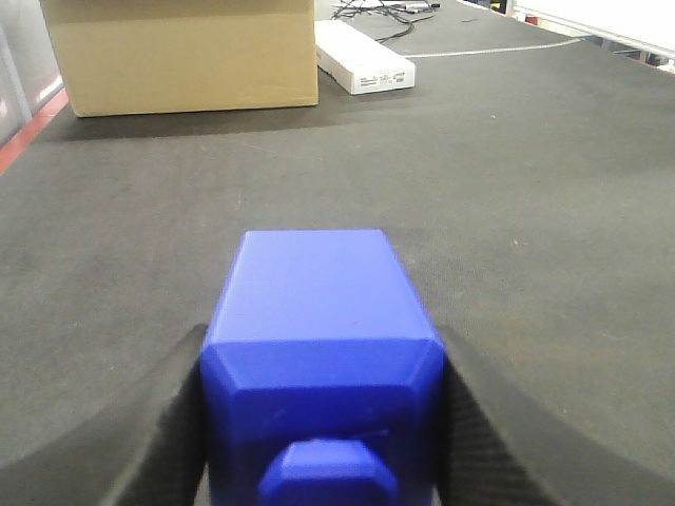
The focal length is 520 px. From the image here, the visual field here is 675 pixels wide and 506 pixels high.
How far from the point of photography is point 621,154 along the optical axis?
2.508 ft

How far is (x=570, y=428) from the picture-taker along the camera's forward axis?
0.277 ft

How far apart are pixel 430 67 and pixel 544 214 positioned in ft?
2.314

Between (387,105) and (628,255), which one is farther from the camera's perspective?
(387,105)

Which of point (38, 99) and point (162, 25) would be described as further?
point (38, 99)

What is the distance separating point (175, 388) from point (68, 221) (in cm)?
62.4

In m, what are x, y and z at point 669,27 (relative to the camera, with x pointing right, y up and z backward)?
(0.755, 0.446, -1.153)

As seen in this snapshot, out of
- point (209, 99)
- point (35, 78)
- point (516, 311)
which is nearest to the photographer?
point (516, 311)

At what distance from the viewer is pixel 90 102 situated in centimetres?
95.8

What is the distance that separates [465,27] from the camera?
1.618m

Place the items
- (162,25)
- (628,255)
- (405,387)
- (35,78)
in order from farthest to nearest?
(35,78), (162,25), (628,255), (405,387)

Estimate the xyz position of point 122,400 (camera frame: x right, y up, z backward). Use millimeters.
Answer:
(-35, -30, -92)

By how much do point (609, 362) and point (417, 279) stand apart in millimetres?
176

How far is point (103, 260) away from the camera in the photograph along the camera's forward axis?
567mm

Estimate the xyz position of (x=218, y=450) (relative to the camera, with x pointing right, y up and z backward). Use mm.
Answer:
(-20, -41, -98)

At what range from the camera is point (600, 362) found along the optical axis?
16.49 inches

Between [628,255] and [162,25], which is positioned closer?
[628,255]

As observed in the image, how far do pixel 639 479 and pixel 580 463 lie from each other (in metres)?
0.012

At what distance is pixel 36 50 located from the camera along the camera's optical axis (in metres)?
1.098

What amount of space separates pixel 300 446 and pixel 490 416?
0.032 meters

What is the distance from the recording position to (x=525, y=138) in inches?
32.70

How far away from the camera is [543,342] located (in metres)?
0.440

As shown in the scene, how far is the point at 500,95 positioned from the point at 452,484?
103.5cm
